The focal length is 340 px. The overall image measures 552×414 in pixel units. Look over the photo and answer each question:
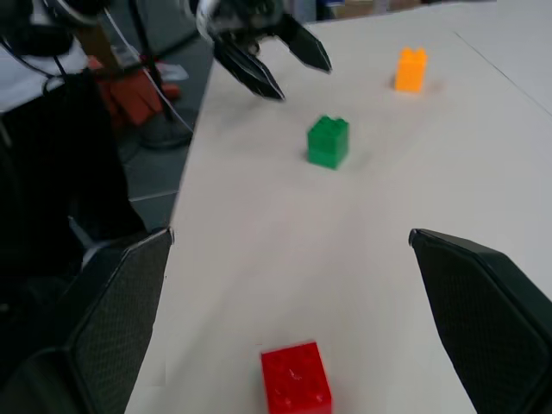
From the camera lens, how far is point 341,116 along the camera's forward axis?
1.317 feet

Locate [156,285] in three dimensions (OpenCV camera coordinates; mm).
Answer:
(-30, 21, 88)

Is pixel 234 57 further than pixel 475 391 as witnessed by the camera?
Yes

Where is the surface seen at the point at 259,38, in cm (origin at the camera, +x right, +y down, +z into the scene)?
(-1.2, -16.2, 32.7)

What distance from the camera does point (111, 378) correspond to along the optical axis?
6.4cm

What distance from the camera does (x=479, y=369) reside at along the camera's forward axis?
0.070 meters

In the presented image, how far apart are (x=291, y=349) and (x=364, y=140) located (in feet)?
0.830

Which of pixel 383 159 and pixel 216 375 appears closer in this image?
pixel 216 375

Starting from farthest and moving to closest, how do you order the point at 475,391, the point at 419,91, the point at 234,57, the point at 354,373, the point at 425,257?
1. the point at 419,91
2. the point at 234,57
3. the point at 354,373
4. the point at 425,257
5. the point at 475,391

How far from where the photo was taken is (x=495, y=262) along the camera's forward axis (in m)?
0.070

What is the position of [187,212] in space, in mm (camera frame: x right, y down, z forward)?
(-77, 6, 316)

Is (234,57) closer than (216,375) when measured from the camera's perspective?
No

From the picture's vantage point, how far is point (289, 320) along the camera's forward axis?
0.735ft

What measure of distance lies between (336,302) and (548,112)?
335 mm

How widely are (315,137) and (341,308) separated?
0.533 ft

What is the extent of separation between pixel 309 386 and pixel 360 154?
0.788 ft

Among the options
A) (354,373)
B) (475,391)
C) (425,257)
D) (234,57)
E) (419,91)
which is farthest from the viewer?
(419,91)

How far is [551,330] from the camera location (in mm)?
56

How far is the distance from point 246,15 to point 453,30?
1.405ft

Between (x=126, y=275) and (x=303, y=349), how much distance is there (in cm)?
13.0

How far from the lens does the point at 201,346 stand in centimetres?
21.9

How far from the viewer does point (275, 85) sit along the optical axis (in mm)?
292

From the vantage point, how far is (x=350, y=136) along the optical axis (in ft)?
1.215
